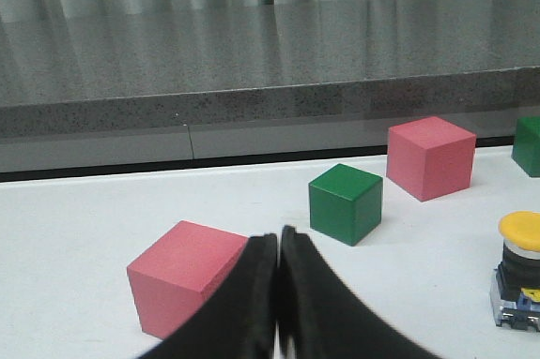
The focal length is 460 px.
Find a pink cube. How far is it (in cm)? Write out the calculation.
Pixel: (188, 276)
Edge pixels: (137, 313), (221, 229)
Size in the image = √((221 - 137)² + (313 - 229)²) = 119 px
Real size ≈ 8.0 cm
Distance = focal length × real size / size in the image = 460 × 8.0 / 119 = 30.9 cm
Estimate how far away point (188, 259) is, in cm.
30.8
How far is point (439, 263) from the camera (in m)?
0.37
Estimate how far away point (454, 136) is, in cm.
44.6
